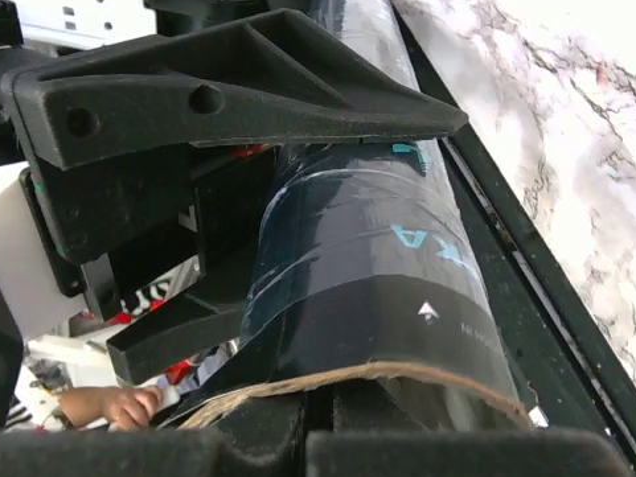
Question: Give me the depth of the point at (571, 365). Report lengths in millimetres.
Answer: 348

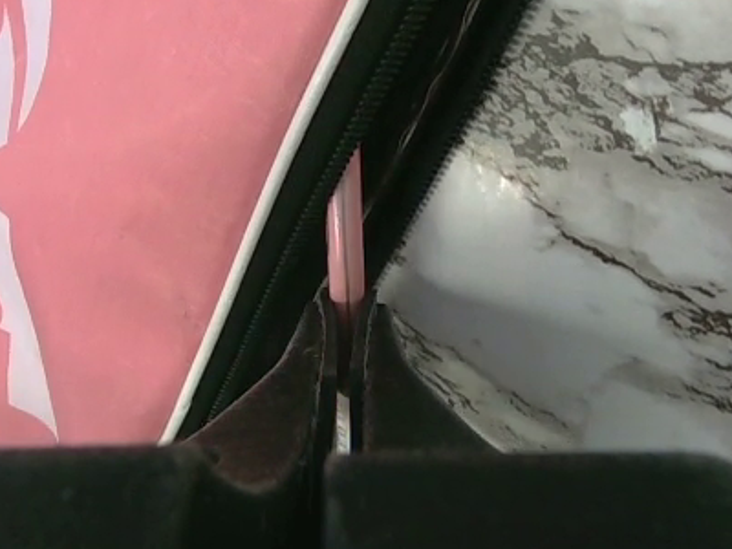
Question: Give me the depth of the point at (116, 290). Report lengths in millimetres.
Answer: 191

